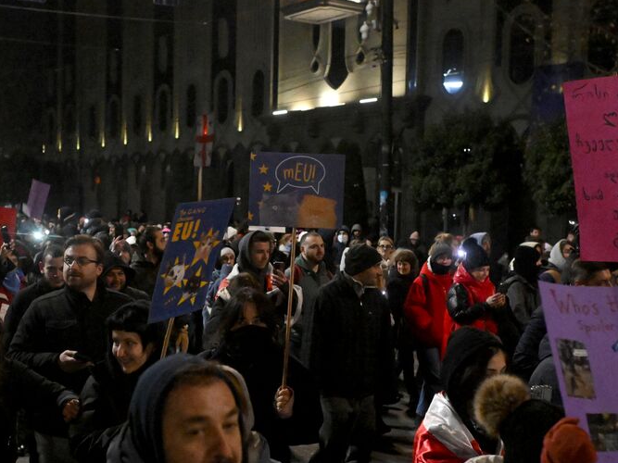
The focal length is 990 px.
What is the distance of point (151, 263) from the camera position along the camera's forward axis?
10257 mm

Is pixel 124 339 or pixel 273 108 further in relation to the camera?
pixel 273 108

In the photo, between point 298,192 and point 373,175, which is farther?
point 373,175

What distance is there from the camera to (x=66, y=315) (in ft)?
19.7

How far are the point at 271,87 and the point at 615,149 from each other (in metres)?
36.9

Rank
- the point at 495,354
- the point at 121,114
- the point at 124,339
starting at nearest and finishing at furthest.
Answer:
the point at 495,354 → the point at 124,339 → the point at 121,114

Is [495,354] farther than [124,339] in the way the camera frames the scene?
No

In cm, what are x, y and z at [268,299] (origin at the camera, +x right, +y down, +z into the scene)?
(-25, 42, 604)

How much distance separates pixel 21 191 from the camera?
5682 cm

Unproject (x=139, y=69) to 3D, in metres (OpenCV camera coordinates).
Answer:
(-8.97, -8.51, 52.37)

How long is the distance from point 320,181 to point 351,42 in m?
27.4

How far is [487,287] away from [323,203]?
2.07m

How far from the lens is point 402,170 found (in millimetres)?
30715

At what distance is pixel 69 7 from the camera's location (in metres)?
59.9

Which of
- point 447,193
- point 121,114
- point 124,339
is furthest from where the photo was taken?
point 121,114

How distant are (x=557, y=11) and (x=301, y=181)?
19466mm

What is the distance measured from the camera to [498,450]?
3639 mm

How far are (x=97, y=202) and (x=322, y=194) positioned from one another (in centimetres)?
5125

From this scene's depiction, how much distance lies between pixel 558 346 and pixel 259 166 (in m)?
5.10

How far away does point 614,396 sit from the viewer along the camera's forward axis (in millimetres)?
2917

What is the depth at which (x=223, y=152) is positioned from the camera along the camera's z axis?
43959 millimetres

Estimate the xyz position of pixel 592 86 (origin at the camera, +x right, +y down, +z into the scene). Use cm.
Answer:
(112, -57, 401)

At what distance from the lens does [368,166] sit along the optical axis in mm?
33669
